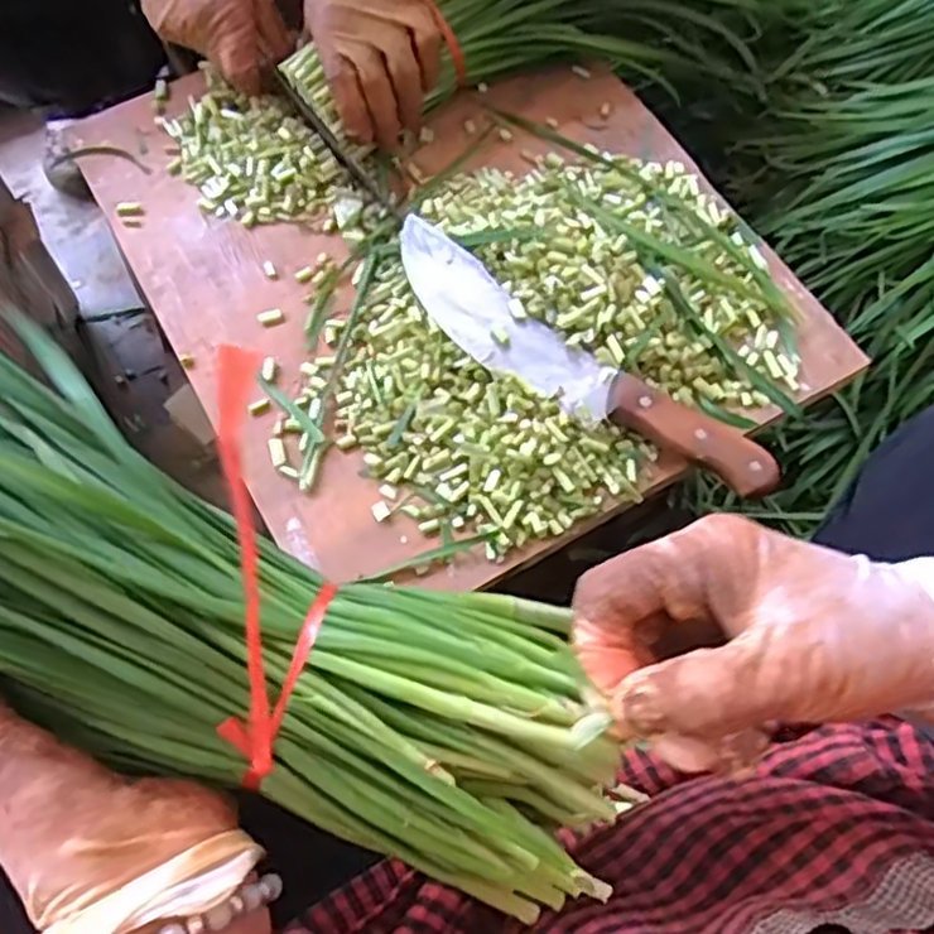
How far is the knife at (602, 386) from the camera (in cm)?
57.1
